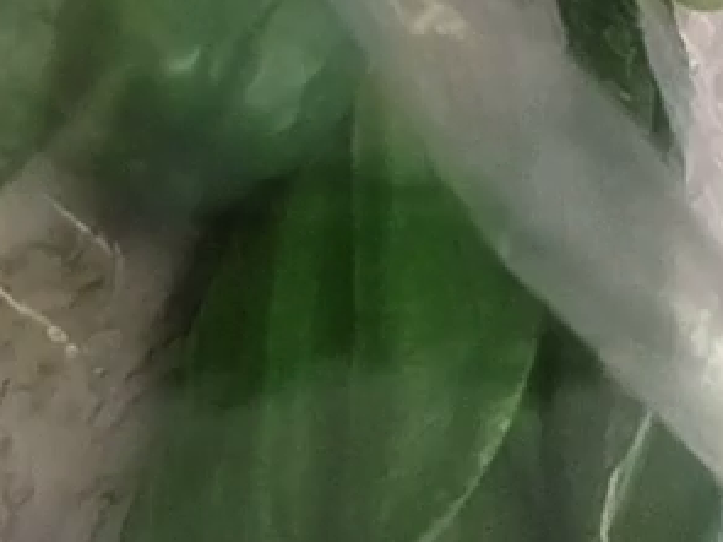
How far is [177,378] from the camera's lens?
0.157 metres

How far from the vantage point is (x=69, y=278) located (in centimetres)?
14.8

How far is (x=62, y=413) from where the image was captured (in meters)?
0.143

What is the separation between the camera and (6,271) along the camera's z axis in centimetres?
14.0

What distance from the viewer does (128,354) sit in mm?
154

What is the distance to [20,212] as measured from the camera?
14.3 cm

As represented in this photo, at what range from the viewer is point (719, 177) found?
33.6 centimetres

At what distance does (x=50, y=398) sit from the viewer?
142 millimetres
